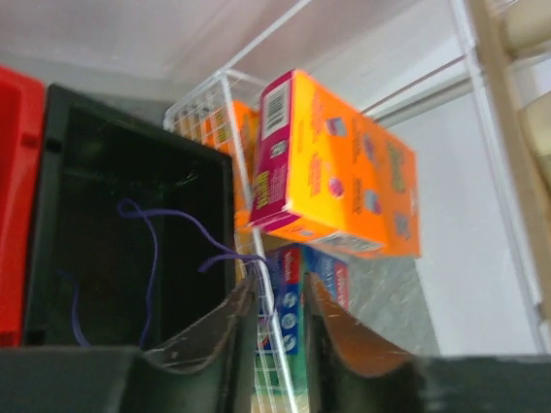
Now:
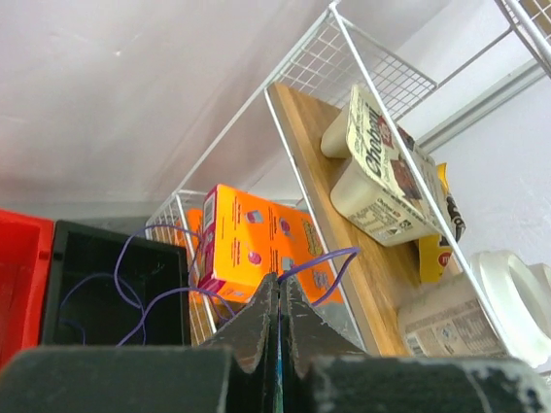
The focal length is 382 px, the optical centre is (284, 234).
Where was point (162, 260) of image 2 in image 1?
[198, 170]
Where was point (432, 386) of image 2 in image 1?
on the gripper
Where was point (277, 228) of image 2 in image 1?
[360, 148]
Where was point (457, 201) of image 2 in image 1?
hidden
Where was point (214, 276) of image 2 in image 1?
[287, 208]
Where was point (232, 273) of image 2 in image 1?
[310, 206]
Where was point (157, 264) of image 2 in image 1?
[189, 174]
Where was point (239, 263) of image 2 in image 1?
[318, 193]
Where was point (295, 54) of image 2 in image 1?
out of view
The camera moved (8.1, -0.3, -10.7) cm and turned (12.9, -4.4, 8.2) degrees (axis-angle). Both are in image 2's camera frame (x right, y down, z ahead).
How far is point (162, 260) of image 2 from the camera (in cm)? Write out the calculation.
Same point in image 1: (198, 170)
Lens distortion: small
Without the rotation = (198, 170) rotated by (-12.9, 4.4, -8.2) degrees = (227, 267)
Parallax in x = 227 - 162 = 65 px
Pixels from centre = 227 - 284 = -57 px
Depth = (focal length * move right - pixels from centre * move ahead) / parallax = (382 * 8.1 - (-57) * (-10.7)) / 65 = (3094.2 - 609.9) / 65 = 2484.3 / 65 = 38.2 cm
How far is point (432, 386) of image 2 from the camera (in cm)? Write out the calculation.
Same point in image 1: it moves with the camera, so can't triangulate
Estimated depth ~ 3.2 cm
